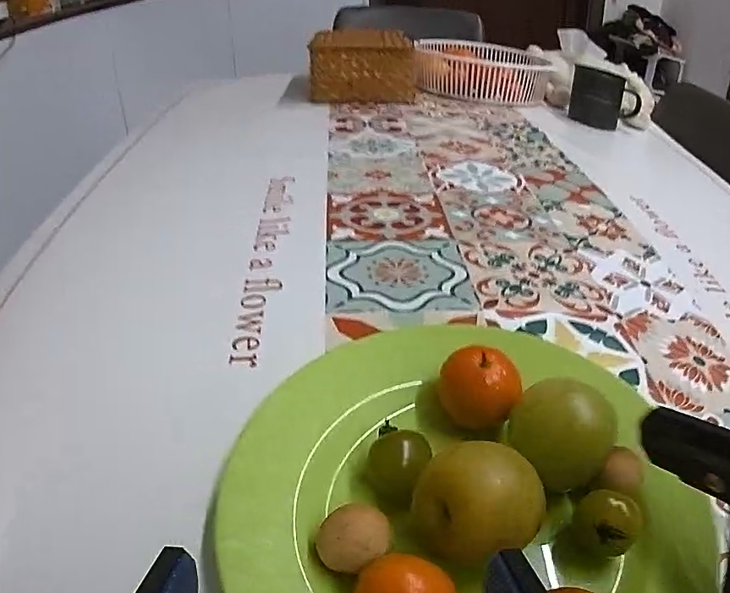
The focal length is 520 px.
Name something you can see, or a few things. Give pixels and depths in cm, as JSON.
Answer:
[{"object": "plate", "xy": [263, 525], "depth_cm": 18.5}]

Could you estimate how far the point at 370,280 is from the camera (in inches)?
14.11

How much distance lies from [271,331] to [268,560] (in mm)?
161

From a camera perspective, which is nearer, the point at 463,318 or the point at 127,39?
the point at 463,318

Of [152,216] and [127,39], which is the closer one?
[152,216]

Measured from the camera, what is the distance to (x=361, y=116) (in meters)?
0.702

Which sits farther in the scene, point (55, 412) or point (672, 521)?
point (55, 412)

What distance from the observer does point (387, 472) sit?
0.202 metres

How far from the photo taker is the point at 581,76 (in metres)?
0.741

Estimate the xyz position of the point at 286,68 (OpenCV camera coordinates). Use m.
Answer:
(-0.263, -0.830, 1.732)

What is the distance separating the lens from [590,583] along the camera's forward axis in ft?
0.576

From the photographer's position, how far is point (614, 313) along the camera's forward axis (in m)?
0.338

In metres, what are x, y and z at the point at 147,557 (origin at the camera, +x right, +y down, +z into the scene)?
(-0.094, 0.108, 0.188)

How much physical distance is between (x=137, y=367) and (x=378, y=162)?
34.9 cm

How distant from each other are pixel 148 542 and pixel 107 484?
4.3 cm

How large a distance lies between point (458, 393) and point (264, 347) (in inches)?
4.88

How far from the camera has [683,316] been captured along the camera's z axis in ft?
1.125

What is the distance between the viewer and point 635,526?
173mm
